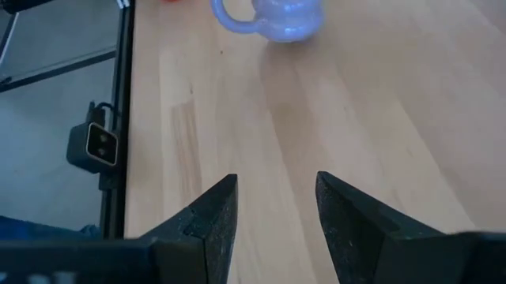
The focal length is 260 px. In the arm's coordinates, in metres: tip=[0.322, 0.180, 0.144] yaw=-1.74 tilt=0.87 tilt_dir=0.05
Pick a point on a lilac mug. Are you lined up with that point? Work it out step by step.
Lilac mug: at (272, 16)
Spot straight below the gripper: (306, 236)
Offset right in the picture ~ -0.010 m
Offset up in the picture ~ 0.225 m
Picture right, in the arm's axes = (cos(yaw), sin(yaw)) = (cos(-1.74), sin(-1.74)) = (-0.168, -0.986)
Picture up, in the arm's axes = (-sin(yaw), cos(yaw)) = (0.986, -0.168)
Move = offset right * picture right + offset up * picture up = -0.010 * (-0.168, -0.986) + 0.225 * (0.986, -0.168) = (0.224, -0.028) m
Goal = tip + move = (0.322, 0.180) + (0.224, -0.028) = (0.546, 0.152) m
Distance to move = sqrt(0.224**2 + (-0.028)**2) = 0.226 m
Lined up (within 0.02 m)? 0.226 >= 0.02, so no
